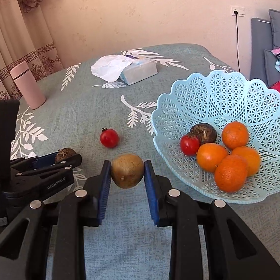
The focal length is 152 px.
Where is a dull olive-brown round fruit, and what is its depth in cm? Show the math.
Location: (127, 170)
Edge pixels: (127, 153), (127, 188)
Size in the image = 188 - 153 = 35 px
Real size ≈ 2.7 cm
Distance from the camera = focal length * real size / size in the image = 152 * 2.7 / 35 = 11.7 cm
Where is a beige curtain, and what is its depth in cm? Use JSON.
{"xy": [12, 40], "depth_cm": 54.1}
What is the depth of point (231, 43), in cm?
92.0
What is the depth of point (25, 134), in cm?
34.0
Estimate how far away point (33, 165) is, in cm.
19.7
